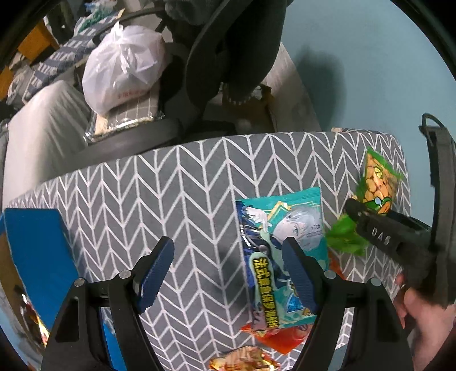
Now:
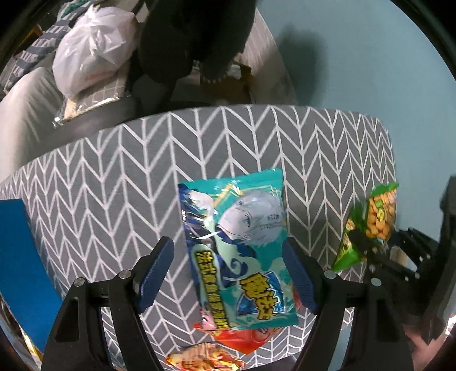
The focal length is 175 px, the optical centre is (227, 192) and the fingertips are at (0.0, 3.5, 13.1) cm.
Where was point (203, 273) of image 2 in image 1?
[259, 277]
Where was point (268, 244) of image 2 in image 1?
[312, 249]
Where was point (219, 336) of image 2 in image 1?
[263, 336]
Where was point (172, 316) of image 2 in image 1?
[219, 321]
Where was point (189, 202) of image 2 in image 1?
[247, 217]
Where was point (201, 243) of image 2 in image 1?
[258, 251]
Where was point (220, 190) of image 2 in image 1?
[272, 206]
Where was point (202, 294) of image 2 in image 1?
[257, 296]
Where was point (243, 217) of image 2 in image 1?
[292, 228]
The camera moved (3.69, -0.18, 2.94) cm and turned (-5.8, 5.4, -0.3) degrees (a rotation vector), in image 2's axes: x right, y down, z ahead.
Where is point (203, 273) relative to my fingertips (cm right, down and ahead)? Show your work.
Same point in image 1: (259, 277)
Lens distortion: too large to triangulate
Estimated depth ≈ 14.1 cm
Right of the camera ≈ -2.0 cm
Down from the camera ≈ 7.2 cm
Offset = (right, down, depth) − fingertips = (-2.0, 7.2, 14.1) − (0.0, 3.5, 13.1) = (-2.0, 3.7, 1.0) cm
If I closed now, would that point be between the fingertips? no
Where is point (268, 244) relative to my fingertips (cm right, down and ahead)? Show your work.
Same point in image 1: (312, 249)
Lens distortion: too large to triangulate
Estimated depth ≈ 14.0 cm
Right of the camera ≈ 3.5 cm
Down from the camera ≈ 4.4 cm
Offset = (right, down, depth) − fingertips = (3.5, 4.4, 14.0) − (0.0, 3.5, 13.1) = (3.5, 0.9, 0.9) cm
If I closed now, would that point be between the fingertips? maybe
